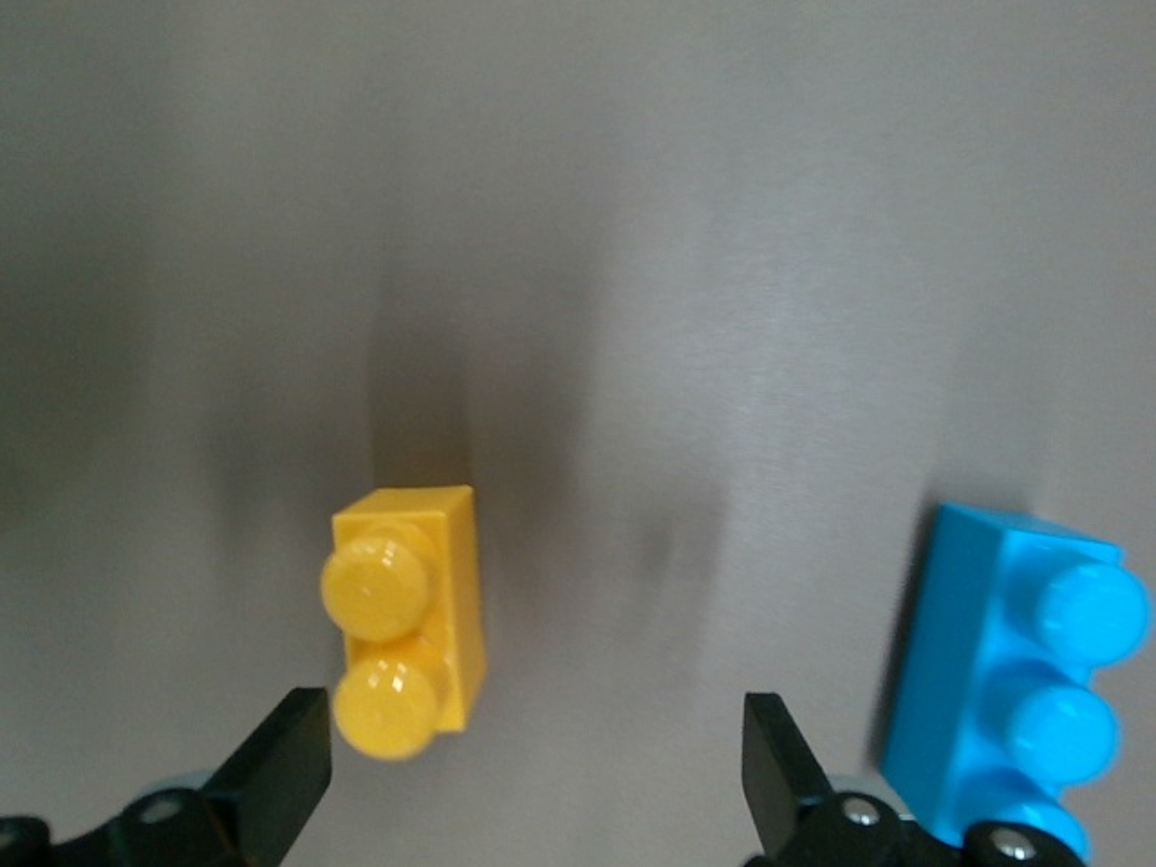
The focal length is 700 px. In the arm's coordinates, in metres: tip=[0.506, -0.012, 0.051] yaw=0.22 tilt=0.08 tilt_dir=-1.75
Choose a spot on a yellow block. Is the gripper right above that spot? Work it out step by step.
Yellow block: pixel (409, 633)
Spot straight below the gripper: (557, 606)
Gap right in the image ≈ -0.034 m
Gap up in the image ≈ 0.014 m (measured in the arm's xy plane; from this camera angle, the point appears below the landing spot)
Image right, in the arm's axes = (cos(yaw), sin(yaw)) = (cos(0.22), sin(0.22)) = (0.976, 0.218)
Image up, in the arm's axes = (-sin(yaw), cos(yaw)) = (-0.218, 0.976)
Move = gap right × image right + gap up × image up = -0.034 × (0.976, 0.218) + 0.014 × (-0.218, 0.976) = (-0.036, 0.006) m
New position = tip + move = (0.506, -0.012) + (-0.036, 0.006) = (0.470, -0.006) m
Length of the move = √((-0.036)² + 0.006²) = 0.036 m
Lined up (within 0.02 m)? 0.036 ≥ 0.02, so no
